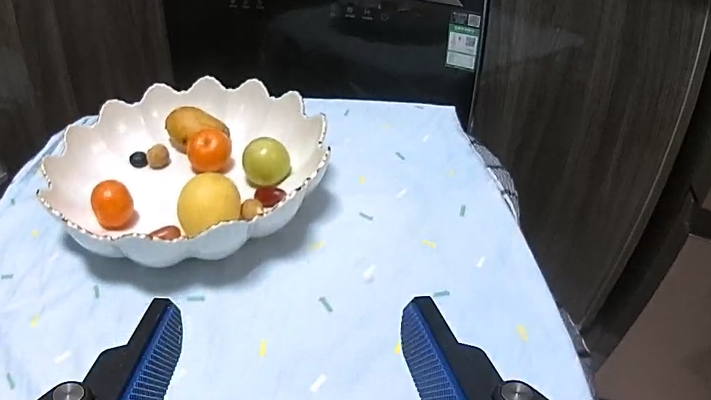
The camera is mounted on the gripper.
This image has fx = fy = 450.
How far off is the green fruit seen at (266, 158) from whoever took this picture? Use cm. 42.6 centimeters
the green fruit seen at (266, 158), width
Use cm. 4.6 centimeters
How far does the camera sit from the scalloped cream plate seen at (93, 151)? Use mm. 456 millimeters
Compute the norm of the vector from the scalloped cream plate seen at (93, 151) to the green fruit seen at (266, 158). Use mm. 196 millimeters
